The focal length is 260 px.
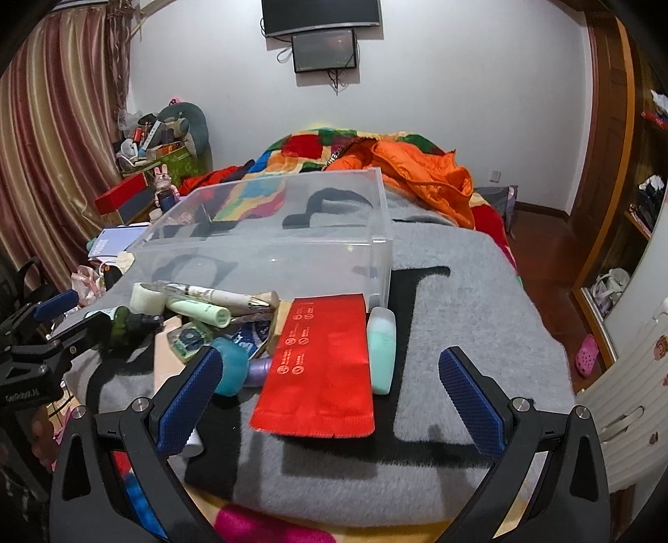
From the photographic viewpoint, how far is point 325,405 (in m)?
0.106

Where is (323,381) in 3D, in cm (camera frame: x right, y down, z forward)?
(-0.3, 5.2, 12.2)

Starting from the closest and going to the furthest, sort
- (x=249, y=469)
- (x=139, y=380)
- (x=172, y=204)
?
(x=249, y=469) → (x=139, y=380) → (x=172, y=204)

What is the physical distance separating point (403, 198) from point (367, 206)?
0.219 metres

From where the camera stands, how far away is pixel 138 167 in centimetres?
136.6

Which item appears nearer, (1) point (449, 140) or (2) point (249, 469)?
(2) point (249, 469)

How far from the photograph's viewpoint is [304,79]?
4.416ft

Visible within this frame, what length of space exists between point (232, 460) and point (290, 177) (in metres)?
0.298

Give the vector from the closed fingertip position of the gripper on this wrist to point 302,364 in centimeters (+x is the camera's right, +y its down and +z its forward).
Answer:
(-1.6, 1.1, 0.4)

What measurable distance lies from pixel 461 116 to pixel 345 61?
2.818 feet

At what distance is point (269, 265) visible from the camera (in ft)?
0.645

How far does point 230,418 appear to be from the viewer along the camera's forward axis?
146 millimetres

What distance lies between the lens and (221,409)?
0.496ft

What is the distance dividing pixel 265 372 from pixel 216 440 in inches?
2.37

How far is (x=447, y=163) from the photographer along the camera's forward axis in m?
0.613

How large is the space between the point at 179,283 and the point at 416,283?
232mm

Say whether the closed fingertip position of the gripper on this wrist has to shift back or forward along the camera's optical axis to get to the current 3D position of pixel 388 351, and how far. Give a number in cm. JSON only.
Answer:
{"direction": "forward", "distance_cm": 4.3}

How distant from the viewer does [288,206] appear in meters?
0.327

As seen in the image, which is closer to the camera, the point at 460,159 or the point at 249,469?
the point at 249,469

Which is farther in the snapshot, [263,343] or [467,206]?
[467,206]

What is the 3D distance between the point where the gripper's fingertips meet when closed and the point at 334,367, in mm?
11

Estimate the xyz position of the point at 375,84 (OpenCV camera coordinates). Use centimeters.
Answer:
(30.0, -125.3, 131.5)

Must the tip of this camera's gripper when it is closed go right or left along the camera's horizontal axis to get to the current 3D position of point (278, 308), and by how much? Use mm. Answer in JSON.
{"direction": "left", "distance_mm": 38}

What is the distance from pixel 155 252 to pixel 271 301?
127 mm

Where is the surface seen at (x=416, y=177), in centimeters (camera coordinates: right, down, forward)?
(18.2, -20.6, 48.5)

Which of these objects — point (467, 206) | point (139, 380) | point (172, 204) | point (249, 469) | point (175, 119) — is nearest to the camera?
point (249, 469)

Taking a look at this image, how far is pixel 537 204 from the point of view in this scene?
1.611 metres
